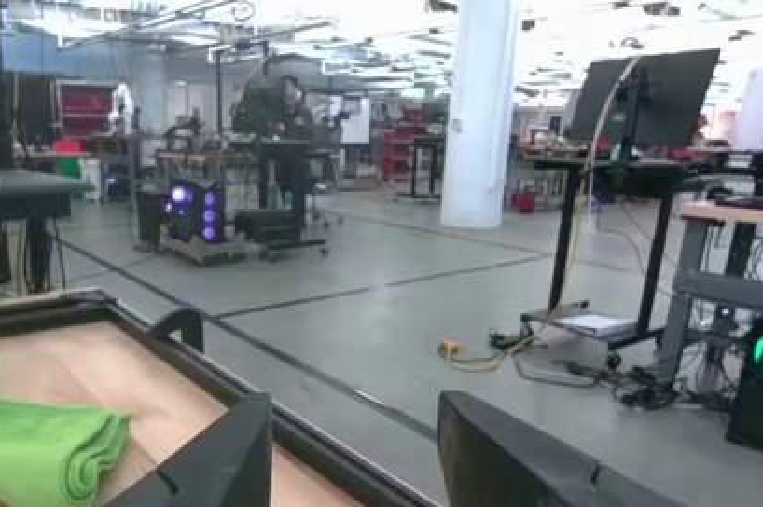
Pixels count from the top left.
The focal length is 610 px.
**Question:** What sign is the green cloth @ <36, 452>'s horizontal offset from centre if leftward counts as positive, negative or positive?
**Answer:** Positive

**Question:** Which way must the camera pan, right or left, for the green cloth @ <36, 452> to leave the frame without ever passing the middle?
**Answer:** Right

